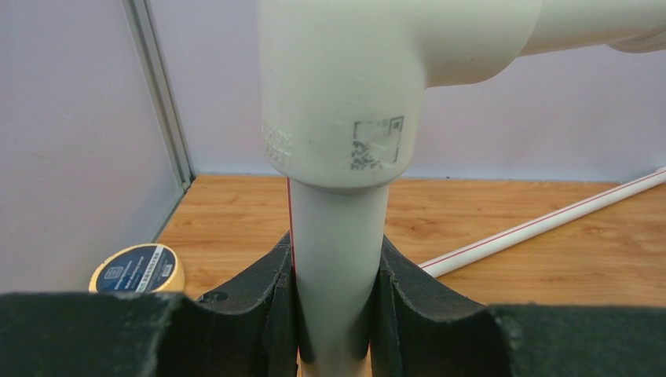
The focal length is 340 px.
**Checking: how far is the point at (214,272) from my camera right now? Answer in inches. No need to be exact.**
20 in

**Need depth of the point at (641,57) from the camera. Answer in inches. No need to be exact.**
23 in

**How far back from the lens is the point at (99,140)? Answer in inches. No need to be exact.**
19 in

